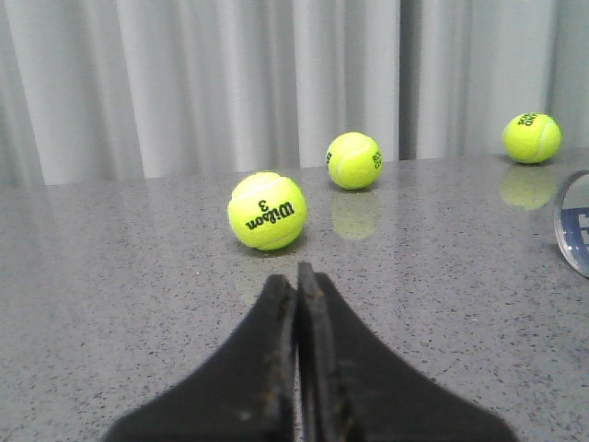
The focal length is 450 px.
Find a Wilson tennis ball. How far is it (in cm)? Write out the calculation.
Position in the image: (532, 135)
Endpoints: (532, 113), (532, 163)
Size in pixels = 163 - 113 = 50 px
Actual size ~ 6.4 cm
Depth = focal length * actual size / size in pixels = 450 * 6.4 / 50 = 57.6 cm
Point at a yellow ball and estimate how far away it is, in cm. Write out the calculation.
Position in the image: (267, 209)
Endpoints: (232, 198), (303, 225)
Size in pixels = sqrt((303 - 232)**2 + (225 - 198)**2) = 76 px
Actual size ~ 6.5 cm
Depth = focal length * actual size / size in pixels = 450 * 6.5 / 76 = 38.5 cm
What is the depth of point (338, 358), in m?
0.076
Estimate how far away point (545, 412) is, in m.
0.211
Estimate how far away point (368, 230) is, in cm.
42.9
